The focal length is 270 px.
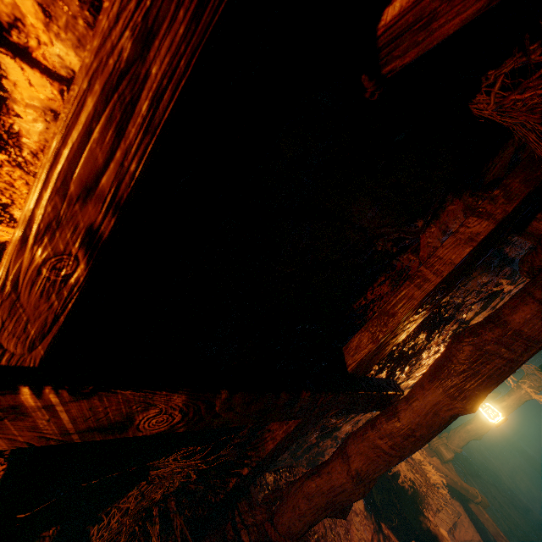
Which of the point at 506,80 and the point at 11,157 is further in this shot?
the point at 506,80

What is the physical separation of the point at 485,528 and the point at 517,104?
952cm

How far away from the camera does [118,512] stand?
1.93m

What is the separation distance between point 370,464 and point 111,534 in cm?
189

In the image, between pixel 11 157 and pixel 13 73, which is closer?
pixel 13 73

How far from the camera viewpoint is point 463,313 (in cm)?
302

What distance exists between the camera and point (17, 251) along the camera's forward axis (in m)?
0.58

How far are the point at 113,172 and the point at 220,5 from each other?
1.21ft

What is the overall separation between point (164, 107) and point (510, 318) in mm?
2336

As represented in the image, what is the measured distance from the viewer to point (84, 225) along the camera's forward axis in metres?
0.60

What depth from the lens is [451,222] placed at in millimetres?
2113

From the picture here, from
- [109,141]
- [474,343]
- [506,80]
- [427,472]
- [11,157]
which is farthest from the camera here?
[427,472]

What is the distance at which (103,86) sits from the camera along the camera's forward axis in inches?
19.1

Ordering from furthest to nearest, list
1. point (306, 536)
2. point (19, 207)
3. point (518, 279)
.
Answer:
point (518, 279) > point (306, 536) > point (19, 207)

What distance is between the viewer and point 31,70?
64cm

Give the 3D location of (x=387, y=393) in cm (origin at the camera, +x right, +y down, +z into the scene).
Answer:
(97, 101, 225)

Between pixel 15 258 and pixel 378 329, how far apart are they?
6.15 ft

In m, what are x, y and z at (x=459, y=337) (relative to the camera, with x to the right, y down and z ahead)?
(1.38, 0.49, 1.98)

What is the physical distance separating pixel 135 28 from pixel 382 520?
6.70m

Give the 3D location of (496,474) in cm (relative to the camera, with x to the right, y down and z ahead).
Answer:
(783, 707, 941)

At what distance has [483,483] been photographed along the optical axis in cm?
814

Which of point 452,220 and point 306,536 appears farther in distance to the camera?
point 306,536

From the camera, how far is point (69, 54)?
66cm
